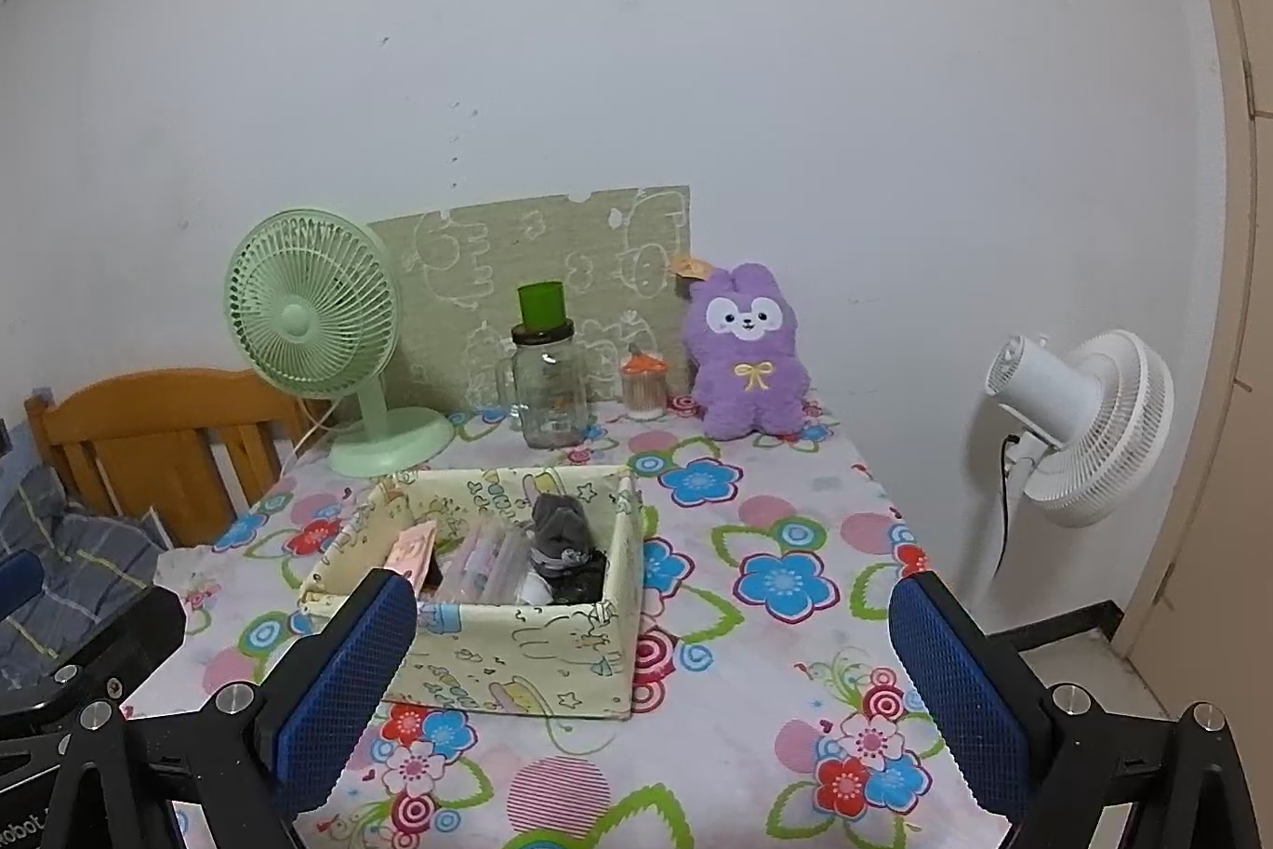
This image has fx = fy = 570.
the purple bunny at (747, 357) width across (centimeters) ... 12.8
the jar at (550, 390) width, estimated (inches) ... 3.2
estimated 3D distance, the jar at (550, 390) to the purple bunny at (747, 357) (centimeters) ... 22.7
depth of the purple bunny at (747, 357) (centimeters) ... 64.5
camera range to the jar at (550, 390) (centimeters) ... 64.3
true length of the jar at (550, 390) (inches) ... 7.6
